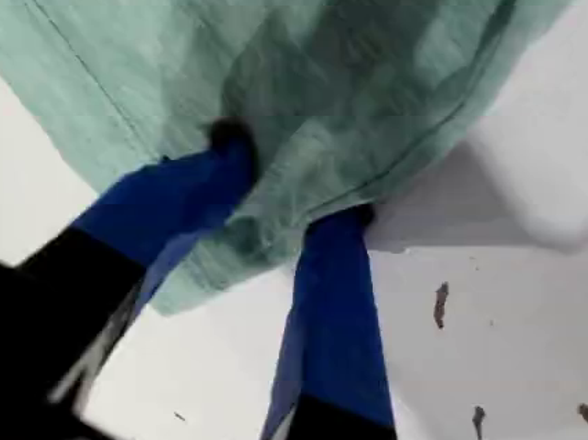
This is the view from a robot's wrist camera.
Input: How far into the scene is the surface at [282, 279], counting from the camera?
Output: That's 0.164 meters.
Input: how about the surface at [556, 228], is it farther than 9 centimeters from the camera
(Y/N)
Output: Y.
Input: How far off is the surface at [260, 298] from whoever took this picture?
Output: Looks like 0.171 meters.
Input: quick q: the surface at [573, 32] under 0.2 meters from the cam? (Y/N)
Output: Y.
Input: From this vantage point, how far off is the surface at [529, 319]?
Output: Approximately 0.136 meters.
